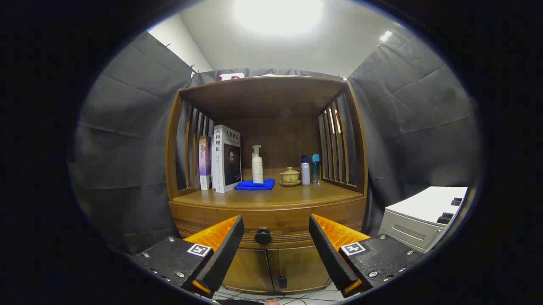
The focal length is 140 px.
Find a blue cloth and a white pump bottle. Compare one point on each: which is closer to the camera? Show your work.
Blue cloth: at (246, 185), depth ≈ 50.5 cm
White pump bottle: at (257, 159), depth ≈ 56.2 cm
Depths: 50.5 < 56.2
Closer: blue cloth
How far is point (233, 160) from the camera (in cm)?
54.4
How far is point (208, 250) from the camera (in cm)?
6.4
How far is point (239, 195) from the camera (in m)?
0.411
